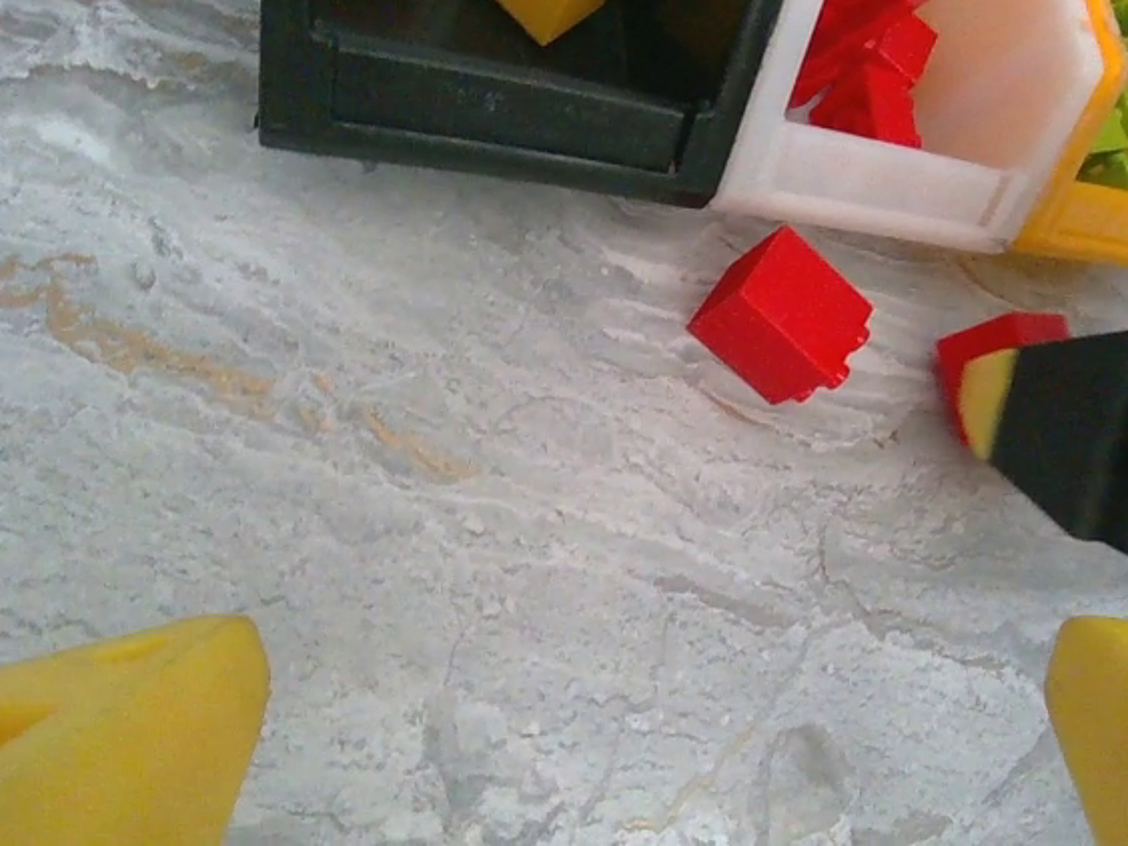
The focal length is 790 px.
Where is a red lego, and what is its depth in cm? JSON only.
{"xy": [780, 319], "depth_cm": 22.4}
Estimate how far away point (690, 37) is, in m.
0.23
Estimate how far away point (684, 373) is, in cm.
24.2
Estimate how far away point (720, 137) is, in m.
0.22
